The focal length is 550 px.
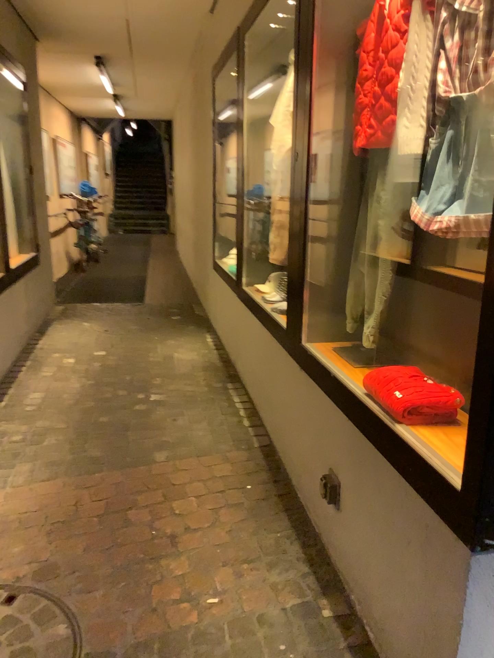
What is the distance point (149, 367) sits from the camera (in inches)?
151

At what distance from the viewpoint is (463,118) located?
4.50ft

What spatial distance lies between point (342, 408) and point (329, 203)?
2.65ft

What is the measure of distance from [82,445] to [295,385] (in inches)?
46.4

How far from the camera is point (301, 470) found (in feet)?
7.00

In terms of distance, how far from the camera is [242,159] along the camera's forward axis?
3.47 m

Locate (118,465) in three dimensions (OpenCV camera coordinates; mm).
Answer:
(-587, 661, 2512)

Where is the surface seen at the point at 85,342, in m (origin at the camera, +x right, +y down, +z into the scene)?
(-1.29, 0.16, 4.38)

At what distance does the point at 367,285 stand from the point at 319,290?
13.0 inches

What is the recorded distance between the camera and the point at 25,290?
4.40 m

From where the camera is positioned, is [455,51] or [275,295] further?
[275,295]

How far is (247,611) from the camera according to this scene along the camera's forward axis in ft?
5.48

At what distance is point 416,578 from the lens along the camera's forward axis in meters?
1.26

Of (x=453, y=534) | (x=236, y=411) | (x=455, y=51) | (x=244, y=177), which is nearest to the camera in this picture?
(x=453, y=534)

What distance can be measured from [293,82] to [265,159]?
974 mm

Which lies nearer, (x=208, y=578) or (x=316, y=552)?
(x=208, y=578)

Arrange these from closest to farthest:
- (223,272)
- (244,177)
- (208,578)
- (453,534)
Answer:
1. (453,534)
2. (208,578)
3. (244,177)
4. (223,272)

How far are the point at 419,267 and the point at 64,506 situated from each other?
1630 mm

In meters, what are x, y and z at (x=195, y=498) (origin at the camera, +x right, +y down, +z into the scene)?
(-0.21, 0.74, 2.27)

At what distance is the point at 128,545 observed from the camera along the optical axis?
1970 mm

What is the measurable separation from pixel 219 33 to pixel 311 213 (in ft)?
9.17

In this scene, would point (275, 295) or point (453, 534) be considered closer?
point (453, 534)

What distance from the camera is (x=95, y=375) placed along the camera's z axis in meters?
3.64
